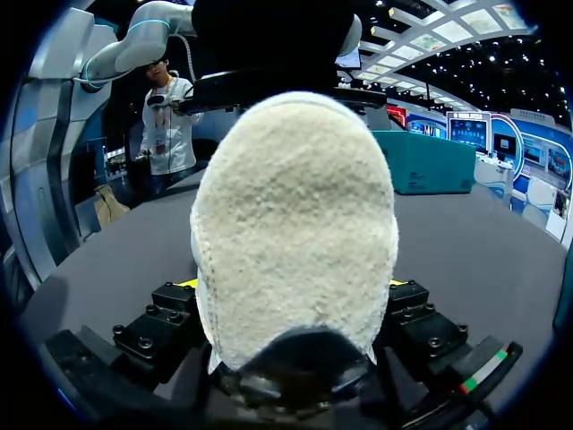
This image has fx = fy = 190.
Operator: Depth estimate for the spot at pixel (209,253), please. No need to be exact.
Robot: 51 millimeters from the camera.
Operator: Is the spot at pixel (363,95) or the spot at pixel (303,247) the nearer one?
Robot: Pretty sure it's the spot at pixel (303,247).
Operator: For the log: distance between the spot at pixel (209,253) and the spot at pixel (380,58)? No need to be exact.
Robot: I get 7072 millimeters.
